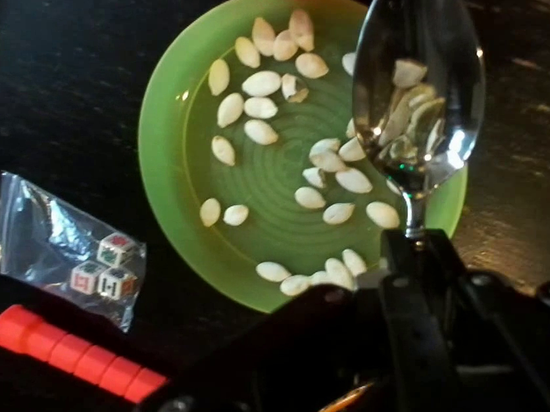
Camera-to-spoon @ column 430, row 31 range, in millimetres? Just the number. 147
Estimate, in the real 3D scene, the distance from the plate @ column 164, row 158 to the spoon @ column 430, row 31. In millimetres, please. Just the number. 193
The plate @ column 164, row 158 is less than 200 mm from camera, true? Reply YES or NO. NO.
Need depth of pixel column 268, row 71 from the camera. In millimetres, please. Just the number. 268
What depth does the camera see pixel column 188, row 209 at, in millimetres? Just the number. 309
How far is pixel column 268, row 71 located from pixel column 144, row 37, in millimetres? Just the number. 83
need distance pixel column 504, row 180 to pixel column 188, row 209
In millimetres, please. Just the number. 188
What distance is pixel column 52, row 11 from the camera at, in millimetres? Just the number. 311
